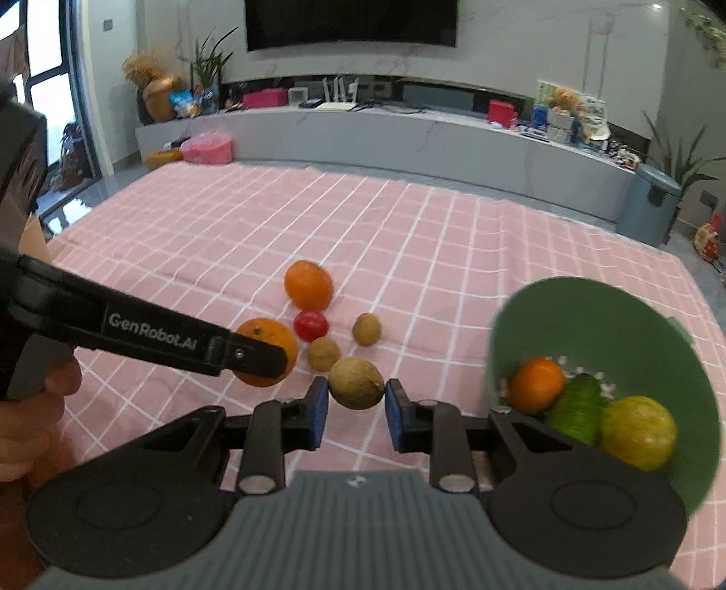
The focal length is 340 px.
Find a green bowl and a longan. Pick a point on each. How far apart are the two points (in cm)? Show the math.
Green bowl: pixel (590, 317), depth ≈ 22.7 cm
Longan: pixel (356, 382), depth ≈ 13.8 cm
Gap across the image ≈ 18.7 cm
Depth gap = 22.7 − 13.8 = 8.9 cm
Total distance = √(gap across the image² + depth gap²) = √(18.7² + 8.9²) = 20.7 cm
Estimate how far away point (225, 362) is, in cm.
12.3
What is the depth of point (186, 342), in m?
0.105
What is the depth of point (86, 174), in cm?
206.1
